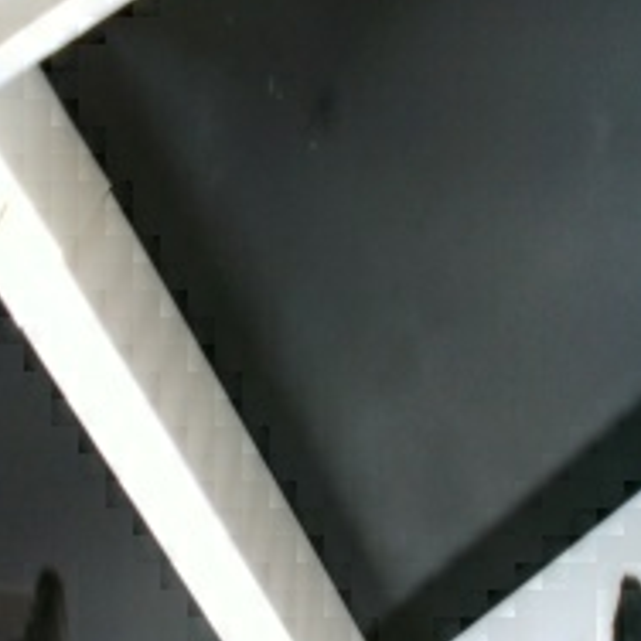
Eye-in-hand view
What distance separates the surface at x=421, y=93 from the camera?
151 millimetres

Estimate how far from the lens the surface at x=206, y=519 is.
164 millimetres

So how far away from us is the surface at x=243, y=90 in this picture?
155 millimetres

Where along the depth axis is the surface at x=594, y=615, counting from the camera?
176 millimetres

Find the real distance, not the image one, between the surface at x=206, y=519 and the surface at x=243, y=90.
73 millimetres

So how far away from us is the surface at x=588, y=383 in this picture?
169 millimetres

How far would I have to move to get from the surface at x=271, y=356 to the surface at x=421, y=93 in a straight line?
67 millimetres

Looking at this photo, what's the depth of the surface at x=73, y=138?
160 millimetres

